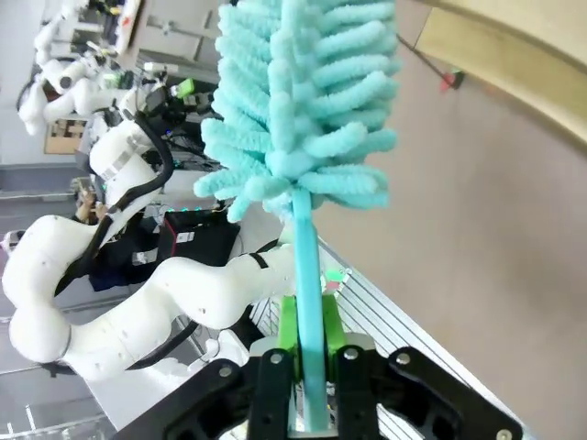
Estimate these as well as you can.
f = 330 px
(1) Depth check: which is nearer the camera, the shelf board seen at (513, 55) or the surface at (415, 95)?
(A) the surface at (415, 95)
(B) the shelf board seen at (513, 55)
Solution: B
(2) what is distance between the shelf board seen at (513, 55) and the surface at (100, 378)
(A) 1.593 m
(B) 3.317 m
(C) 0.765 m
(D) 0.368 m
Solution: C
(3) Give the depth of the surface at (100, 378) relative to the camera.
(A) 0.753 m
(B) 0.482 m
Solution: B
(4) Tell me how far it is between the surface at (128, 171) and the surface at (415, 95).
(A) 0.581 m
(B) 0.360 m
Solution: A
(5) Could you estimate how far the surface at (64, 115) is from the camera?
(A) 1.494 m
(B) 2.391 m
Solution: A
